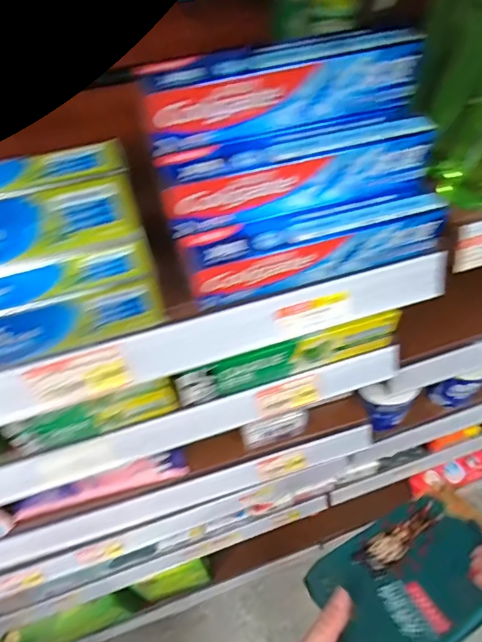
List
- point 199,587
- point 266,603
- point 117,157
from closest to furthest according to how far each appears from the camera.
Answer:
1. point 117,157
2. point 199,587
3. point 266,603

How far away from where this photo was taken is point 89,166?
0.942 feet

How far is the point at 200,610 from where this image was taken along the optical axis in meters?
1.343

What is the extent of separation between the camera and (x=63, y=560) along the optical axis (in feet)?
2.330

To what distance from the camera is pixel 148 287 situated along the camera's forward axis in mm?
315

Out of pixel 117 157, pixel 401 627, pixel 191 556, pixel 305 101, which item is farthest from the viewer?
pixel 191 556

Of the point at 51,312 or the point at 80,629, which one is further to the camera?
the point at 80,629

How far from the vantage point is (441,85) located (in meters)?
0.369

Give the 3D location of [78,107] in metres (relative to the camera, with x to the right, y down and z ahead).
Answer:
(-0.169, -0.221, 0.463)

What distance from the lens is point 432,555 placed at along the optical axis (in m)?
0.451

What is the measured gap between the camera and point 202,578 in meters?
1.184

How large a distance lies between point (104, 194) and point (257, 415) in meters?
0.301

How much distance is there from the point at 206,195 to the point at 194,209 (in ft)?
0.043

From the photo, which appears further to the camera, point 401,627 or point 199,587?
point 199,587

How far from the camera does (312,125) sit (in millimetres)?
337

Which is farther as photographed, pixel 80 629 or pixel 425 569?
pixel 80 629

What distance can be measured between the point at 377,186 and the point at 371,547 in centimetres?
39.9

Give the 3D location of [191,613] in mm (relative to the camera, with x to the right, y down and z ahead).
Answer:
(-150, 880, 1345)

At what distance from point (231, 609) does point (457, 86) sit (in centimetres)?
148.9

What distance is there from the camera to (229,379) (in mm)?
457

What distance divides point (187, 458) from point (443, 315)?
2.444 feet

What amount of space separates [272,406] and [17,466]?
27.1 centimetres

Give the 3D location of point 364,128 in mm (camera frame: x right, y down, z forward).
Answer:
(95, -148, 344)
